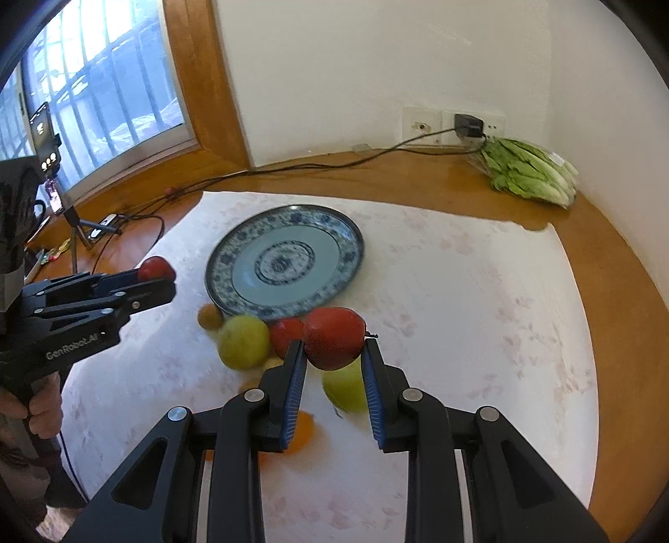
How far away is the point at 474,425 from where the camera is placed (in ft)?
0.202

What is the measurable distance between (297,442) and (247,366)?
0.070m

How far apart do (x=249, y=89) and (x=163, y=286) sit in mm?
432

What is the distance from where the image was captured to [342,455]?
15.3 cm

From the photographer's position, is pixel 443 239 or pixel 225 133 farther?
pixel 225 133

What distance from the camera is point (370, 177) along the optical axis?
0.416 metres

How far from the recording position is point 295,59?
0.344 metres

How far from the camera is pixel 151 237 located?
379 millimetres

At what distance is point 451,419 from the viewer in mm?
67

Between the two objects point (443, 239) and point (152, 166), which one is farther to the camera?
point (152, 166)

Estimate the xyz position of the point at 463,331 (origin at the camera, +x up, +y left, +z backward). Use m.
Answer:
(-0.045, -0.111, -0.206)

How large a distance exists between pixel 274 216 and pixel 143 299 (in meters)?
0.217

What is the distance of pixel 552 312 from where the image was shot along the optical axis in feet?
0.647

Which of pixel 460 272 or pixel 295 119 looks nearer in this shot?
pixel 460 272

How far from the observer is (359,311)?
23.4 centimetres

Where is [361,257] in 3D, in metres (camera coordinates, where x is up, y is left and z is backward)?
(0.022, -0.023, -0.251)

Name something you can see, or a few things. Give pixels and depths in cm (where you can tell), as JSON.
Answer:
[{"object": "large green fruit", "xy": [243, 341], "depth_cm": 18.0}, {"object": "small brown fruit", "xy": [210, 318], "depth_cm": 21.9}, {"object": "white floral cloth", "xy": [460, 313], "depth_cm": 21.8}, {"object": "tripod", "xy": [72, 219]}, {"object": "red fruit", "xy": [285, 330], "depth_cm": 19.5}, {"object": "plate", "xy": [347, 251], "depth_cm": 27.2}]

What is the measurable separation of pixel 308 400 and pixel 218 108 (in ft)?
1.674
